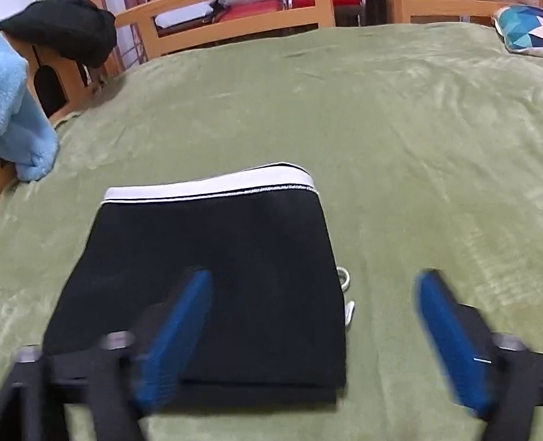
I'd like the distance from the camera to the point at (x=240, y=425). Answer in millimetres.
The camera is 261 mm from the point at (x=240, y=425).
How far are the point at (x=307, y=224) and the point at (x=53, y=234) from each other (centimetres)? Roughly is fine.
approx 48 cm
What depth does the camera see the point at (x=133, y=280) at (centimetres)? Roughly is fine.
I'd estimate 35 cm.
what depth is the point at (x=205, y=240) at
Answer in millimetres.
Depth: 358 mm.
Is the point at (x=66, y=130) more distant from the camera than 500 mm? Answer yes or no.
yes
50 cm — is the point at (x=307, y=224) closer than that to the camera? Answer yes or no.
yes
